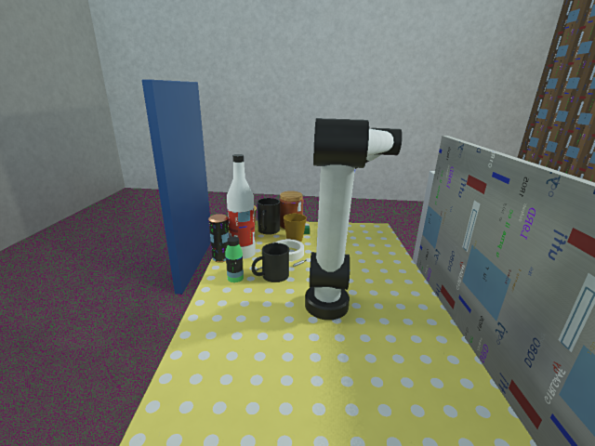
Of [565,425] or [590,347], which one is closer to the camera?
[590,347]

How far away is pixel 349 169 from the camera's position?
53.3cm

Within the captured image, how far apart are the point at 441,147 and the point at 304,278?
68.4cm

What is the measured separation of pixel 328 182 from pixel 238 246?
1.154 ft

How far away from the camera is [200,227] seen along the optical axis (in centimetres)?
269.3

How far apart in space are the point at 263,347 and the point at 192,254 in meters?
2.03

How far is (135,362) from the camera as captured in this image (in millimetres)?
1726

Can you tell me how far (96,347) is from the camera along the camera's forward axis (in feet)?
5.96

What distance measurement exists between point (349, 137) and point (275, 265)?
0.42 m

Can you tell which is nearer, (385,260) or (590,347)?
(590,347)

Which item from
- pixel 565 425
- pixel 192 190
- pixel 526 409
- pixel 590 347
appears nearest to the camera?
pixel 590 347

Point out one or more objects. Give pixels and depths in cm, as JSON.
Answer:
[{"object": "mug", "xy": [269, 216], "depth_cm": 107.6}, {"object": "can", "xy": [218, 236], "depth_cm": 88.4}, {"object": "bottle", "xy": [234, 260], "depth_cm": 80.4}]

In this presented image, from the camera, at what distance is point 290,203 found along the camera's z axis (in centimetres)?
109.7

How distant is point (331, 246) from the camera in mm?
628

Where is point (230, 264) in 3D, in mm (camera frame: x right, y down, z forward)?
(-172, 106, 809)

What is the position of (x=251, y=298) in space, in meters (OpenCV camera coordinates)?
(-0.112, 0.184, 0.769)

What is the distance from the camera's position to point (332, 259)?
64.9 centimetres

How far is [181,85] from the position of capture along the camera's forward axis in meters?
2.19
